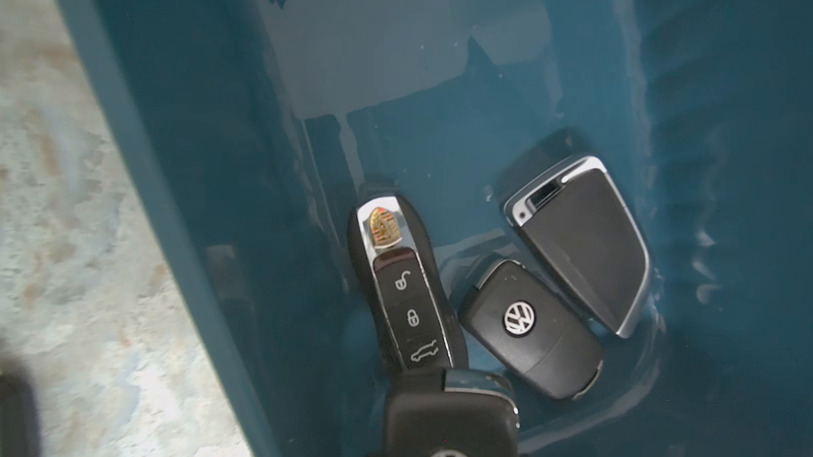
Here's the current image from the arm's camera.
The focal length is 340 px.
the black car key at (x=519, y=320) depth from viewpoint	12.8 centimeters
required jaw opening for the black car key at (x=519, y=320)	3.2 centimeters
